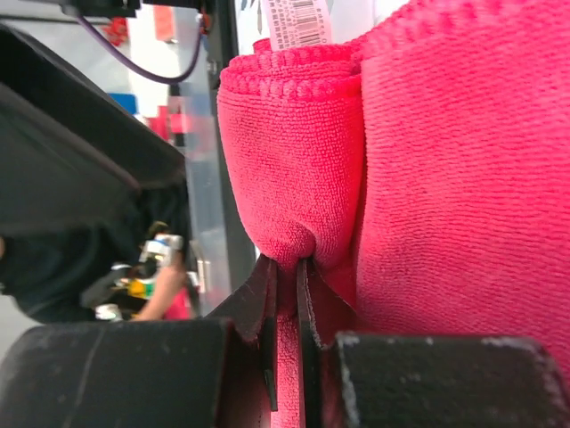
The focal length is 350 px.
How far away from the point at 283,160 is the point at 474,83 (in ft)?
0.170

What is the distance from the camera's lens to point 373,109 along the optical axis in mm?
87

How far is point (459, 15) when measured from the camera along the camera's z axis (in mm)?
71

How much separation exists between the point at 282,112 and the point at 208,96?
358 millimetres

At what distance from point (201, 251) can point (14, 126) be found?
2.078ft

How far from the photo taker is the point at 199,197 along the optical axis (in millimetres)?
642

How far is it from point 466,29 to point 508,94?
16mm

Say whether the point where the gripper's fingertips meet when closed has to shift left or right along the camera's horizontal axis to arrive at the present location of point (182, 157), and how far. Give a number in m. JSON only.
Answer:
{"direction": "left", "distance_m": 0.043}

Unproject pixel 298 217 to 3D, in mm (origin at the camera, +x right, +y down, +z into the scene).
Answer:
(2, -1, 113)

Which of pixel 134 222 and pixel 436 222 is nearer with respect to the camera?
pixel 436 222

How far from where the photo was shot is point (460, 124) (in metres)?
0.075

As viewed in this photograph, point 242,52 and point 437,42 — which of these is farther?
point 242,52

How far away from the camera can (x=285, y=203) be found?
0.367 feet

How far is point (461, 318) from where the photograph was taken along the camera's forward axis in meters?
0.086

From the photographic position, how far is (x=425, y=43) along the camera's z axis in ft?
0.247

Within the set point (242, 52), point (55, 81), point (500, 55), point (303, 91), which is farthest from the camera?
point (242, 52)

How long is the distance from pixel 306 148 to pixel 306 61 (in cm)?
2.3

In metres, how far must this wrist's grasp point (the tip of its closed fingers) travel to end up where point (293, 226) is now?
0.037

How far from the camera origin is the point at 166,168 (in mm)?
142

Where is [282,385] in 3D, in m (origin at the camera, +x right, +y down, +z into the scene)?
(-0.003, 0.055, 0.115)

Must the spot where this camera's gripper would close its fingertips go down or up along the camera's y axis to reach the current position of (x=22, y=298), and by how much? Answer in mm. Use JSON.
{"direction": "down", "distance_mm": 184}

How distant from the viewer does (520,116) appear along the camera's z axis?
68 millimetres

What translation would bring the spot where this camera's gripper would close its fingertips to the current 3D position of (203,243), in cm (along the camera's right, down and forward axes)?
(-16.2, 2.7, 49.7)

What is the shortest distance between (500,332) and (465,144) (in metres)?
0.044

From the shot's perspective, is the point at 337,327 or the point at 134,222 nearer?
the point at 337,327

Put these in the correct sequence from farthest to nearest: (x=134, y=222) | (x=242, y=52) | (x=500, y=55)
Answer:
(x=134, y=222), (x=242, y=52), (x=500, y=55)

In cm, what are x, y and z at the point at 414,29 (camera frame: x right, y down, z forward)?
(2.7, -4.2, 7.7)
